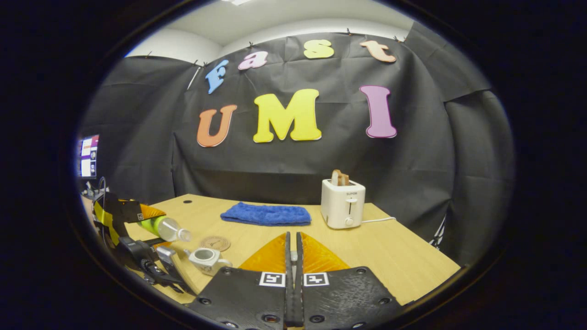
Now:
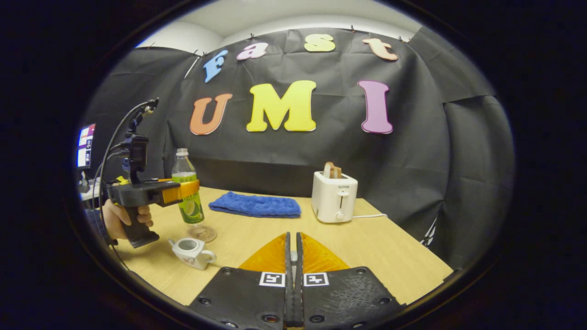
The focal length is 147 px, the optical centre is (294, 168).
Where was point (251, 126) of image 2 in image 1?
[257, 137]
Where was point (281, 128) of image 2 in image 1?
[288, 138]
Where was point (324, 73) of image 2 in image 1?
[326, 80]
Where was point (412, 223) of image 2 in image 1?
[421, 225]
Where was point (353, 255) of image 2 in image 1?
[363, 258]
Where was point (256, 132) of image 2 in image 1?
[263, 143]
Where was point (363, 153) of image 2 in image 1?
[369, 158]
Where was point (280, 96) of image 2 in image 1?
[285, 106]
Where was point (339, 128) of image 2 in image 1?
[344, 135]
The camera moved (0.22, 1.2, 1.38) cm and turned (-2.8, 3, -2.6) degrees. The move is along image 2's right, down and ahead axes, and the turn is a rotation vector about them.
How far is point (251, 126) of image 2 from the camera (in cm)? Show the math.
In image 1: (257, 137)
Lens distortion: too large to triangulate
Depth ≈ 71.1 cm
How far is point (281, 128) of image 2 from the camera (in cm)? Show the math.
In image 1: (288, 138)
Lens distortion: too large to triangulate
Depth ≈ 67.7 cm
